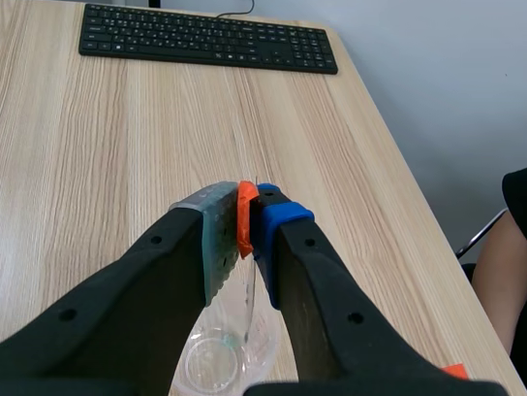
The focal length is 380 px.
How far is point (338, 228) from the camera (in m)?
0.478
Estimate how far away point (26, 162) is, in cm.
43.4
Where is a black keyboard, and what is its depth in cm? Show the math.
Location: (114, 31)
Endpoints: (81, 29), (331, 50)
Size in pixels = √((331 − 81)² + (50 − 29)²) = 251 px
True size ≈ 41.8 cm
Depth = focal length × true size ÷ size in pixels = 380 × 41.8 ÷ 251 = 63.3 cm
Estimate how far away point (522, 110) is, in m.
0.698
